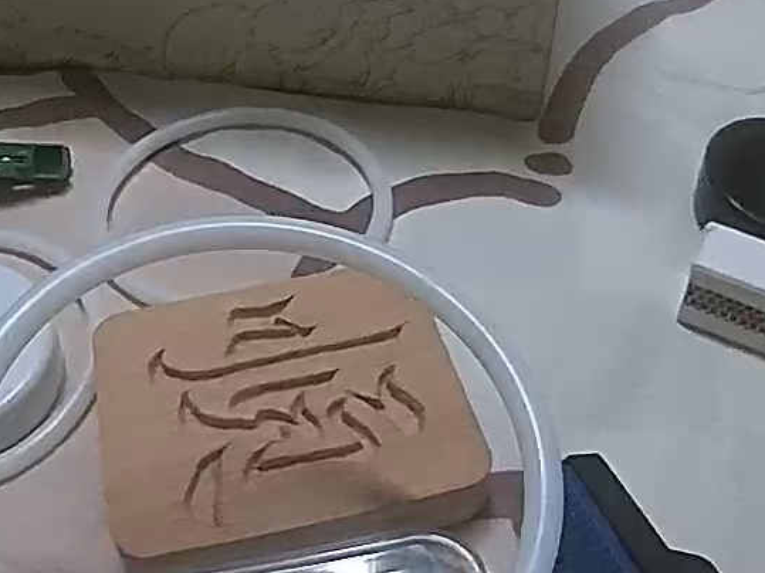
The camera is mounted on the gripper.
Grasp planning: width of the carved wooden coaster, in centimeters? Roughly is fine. About 7 centimetres.
